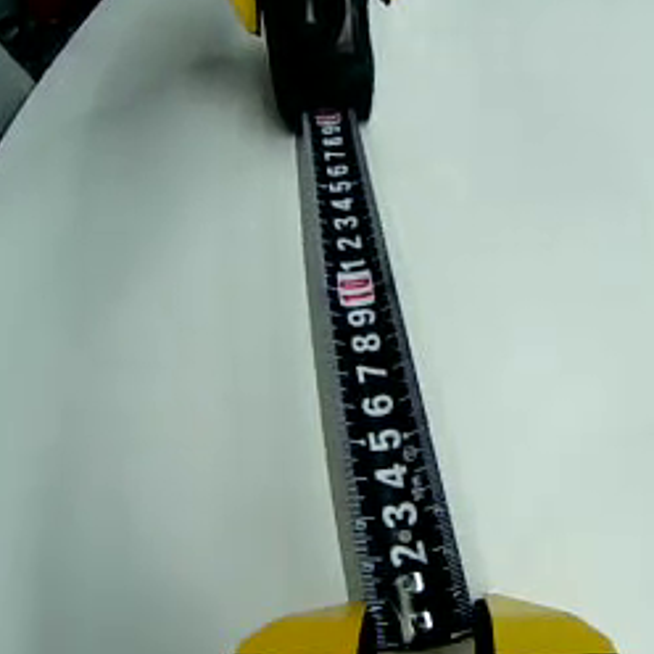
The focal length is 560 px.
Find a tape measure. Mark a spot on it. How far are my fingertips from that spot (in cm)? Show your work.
Where the fingertips would meet: at (425, 597), depth ~ 12.5 cm
Tape measure: at (396, 518), depth ~ 13.0 cm
Ahead = object depth - fingertip depth = 13.0 - 12.5 = 0.5 cm
Right of the fingertips ~ -0.7 cm
Down from the fingertips ~ -2.0 cm
Total distance = sqrt(ahead**2 + right**2 + down**2) = sqrt(0.5**2 + (-0.7)**2 + (-2.0)**2) = 2.2 cm
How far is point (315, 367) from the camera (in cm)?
16.8
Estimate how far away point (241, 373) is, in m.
0.167
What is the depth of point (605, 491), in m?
0.143
